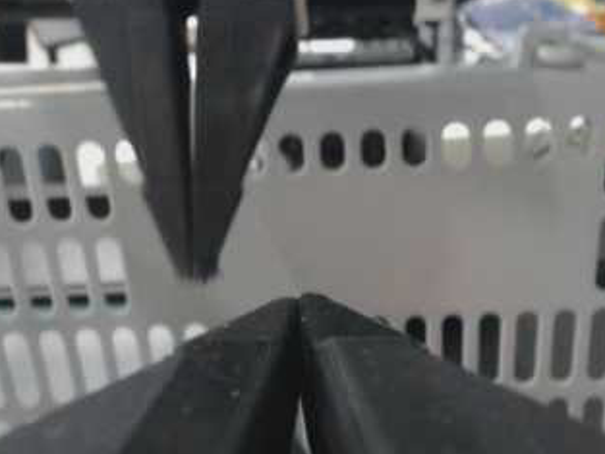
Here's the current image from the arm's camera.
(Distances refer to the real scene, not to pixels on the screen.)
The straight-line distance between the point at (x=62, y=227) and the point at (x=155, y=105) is 0.154 m.
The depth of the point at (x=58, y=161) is 0.402 m.
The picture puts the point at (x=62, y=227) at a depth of 0.421 m.
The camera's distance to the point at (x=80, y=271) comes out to 0.408 m.
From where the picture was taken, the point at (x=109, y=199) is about 0.412 m away.
